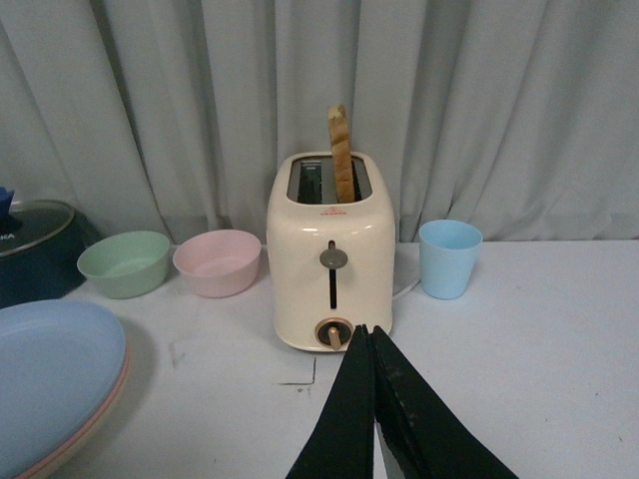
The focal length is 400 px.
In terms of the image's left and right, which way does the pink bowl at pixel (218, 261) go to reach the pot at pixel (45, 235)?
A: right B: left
B: left
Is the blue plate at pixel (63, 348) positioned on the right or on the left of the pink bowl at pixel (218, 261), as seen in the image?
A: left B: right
A: left
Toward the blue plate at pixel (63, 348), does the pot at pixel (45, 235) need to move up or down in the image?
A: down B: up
A: down
